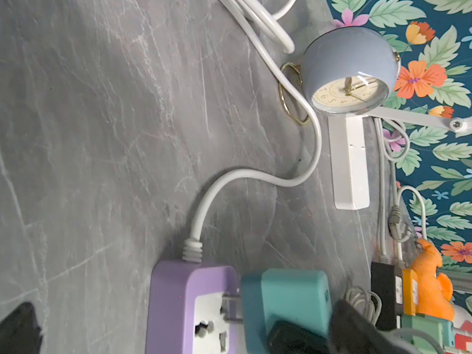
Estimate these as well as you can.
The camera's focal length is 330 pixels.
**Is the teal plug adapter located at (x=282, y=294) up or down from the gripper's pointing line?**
Down.

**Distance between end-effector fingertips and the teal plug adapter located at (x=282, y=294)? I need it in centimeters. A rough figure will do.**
About 10 centimeters.

